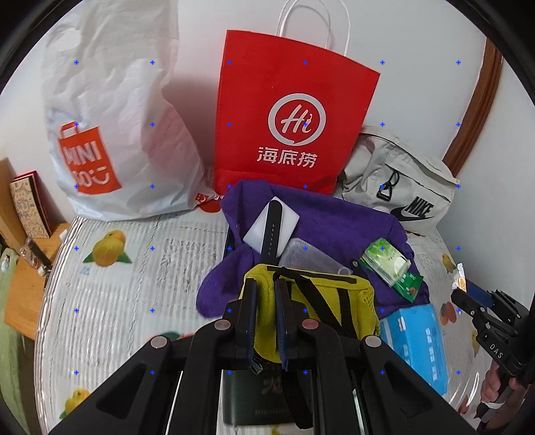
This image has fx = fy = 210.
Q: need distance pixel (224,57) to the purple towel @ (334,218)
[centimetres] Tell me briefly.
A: About 31.9 cm.
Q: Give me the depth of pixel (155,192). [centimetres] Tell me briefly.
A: About 24.4 cm from the camera.
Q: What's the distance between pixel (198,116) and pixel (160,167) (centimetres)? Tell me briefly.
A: About 18.0 cm apart.
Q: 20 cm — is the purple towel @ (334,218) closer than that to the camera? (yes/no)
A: No.
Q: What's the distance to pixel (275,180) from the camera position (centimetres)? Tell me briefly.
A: Maybe 34.5 cm.
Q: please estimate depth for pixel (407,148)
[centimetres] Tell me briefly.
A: Looks like 28.7 cm.
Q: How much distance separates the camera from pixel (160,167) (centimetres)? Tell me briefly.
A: Looks like 21.7 cm.
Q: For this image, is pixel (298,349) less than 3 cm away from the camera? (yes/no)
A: No.
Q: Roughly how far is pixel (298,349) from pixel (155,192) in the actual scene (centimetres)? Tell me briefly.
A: Around 25.6 cm.
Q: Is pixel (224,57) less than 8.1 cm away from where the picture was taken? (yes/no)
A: No.
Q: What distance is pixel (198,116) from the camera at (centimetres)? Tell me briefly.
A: Maybe 33.0 cm.
